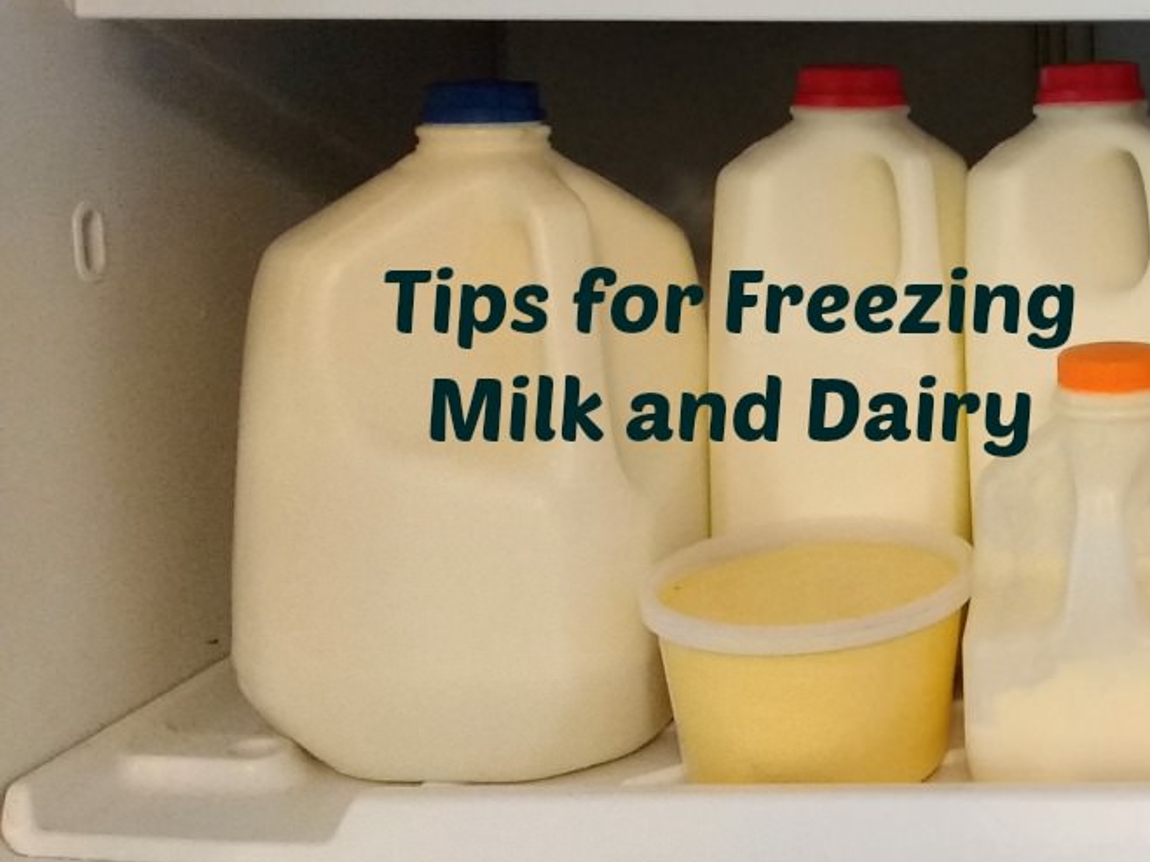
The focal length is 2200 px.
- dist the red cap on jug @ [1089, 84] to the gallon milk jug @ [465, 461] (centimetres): 26.9
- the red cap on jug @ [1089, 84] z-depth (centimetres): 81.7
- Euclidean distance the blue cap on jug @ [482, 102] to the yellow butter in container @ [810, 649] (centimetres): 23.0
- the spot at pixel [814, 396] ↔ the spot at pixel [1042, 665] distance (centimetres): 13.5
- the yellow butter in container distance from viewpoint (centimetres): 74.7
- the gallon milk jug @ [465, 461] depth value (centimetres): 77.9
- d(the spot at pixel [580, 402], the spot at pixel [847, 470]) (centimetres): 10.8
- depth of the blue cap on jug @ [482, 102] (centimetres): 80.7
